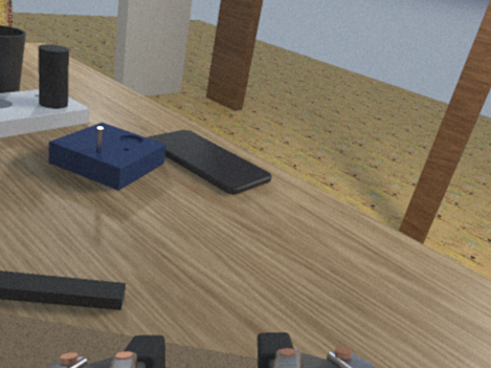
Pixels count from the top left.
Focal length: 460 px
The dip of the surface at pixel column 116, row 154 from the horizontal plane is 0°.
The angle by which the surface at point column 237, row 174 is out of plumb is 90°.
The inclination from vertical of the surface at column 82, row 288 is 90°.
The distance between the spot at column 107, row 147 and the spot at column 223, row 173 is 12 centimetres.
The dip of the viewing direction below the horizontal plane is 26°.
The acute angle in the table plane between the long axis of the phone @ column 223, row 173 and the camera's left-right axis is 41°.
